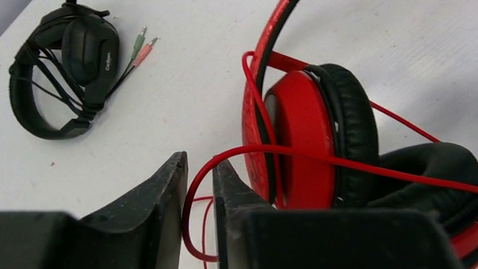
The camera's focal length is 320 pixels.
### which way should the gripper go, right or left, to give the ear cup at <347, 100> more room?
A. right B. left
B. left

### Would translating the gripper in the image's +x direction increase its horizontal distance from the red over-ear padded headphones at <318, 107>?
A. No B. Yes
A. No

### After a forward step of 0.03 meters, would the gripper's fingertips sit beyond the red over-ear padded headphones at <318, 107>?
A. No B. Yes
B. Yes

